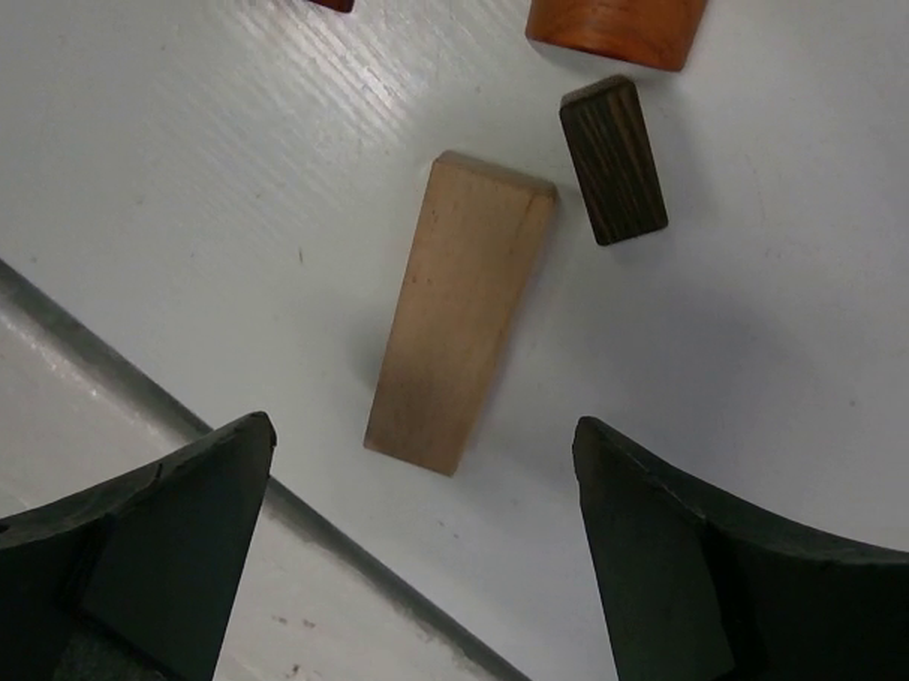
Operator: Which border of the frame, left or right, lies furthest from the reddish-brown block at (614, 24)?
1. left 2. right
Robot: 1.
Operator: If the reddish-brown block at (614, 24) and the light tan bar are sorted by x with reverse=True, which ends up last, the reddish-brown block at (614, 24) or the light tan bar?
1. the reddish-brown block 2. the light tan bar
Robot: 2.
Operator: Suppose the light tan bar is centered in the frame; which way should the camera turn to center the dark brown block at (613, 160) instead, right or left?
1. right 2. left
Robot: 1.
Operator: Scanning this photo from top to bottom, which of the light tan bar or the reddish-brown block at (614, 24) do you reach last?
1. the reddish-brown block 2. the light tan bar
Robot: 2.
